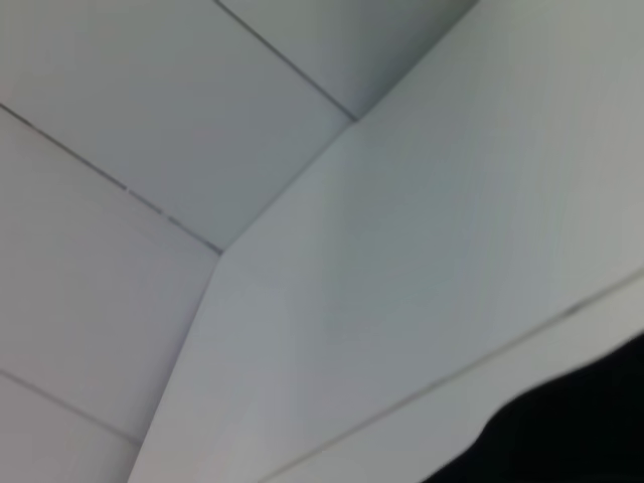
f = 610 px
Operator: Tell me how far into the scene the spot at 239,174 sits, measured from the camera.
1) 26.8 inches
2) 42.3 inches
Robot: 2
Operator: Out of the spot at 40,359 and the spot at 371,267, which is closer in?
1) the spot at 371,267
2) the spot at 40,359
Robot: 1
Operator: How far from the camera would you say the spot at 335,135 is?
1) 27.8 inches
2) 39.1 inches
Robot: 2
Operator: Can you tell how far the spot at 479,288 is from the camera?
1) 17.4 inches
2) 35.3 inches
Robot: 1
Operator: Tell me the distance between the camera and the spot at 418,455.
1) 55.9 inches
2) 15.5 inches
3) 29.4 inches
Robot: 2
